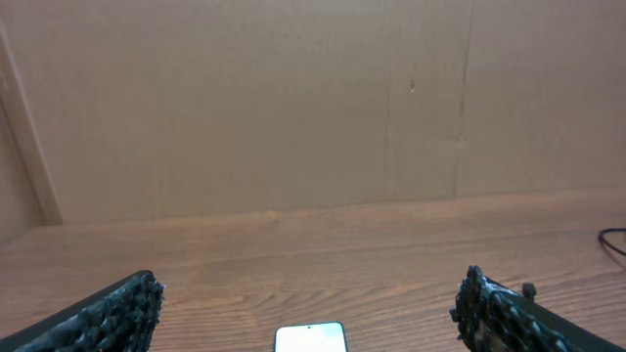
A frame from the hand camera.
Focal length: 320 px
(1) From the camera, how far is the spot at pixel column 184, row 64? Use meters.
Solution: About 0.564 m.
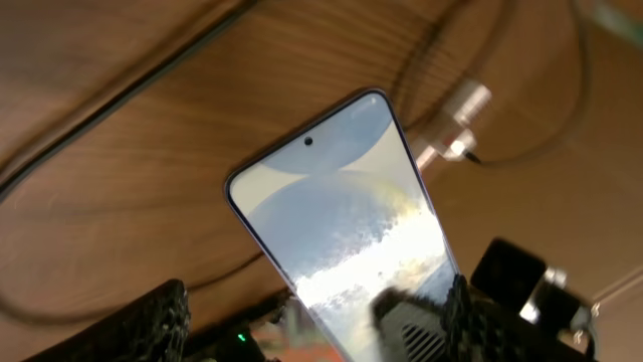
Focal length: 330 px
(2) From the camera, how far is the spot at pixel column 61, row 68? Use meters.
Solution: About 0.124 m.
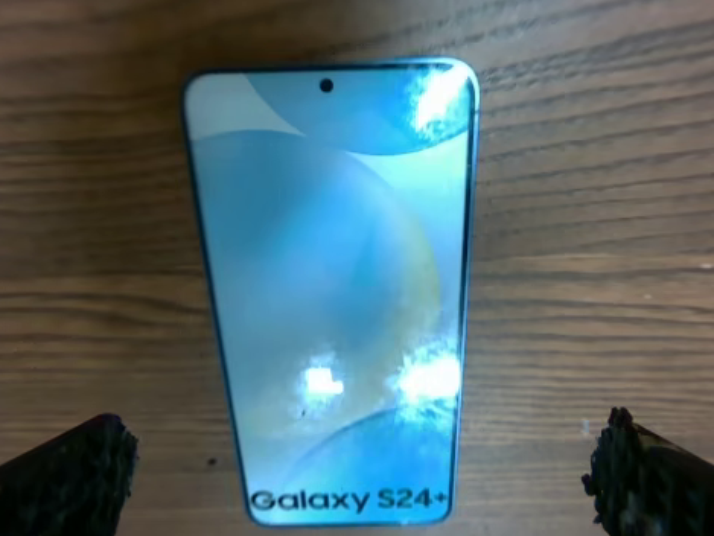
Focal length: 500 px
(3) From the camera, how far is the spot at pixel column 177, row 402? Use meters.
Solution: About 0.172 m.
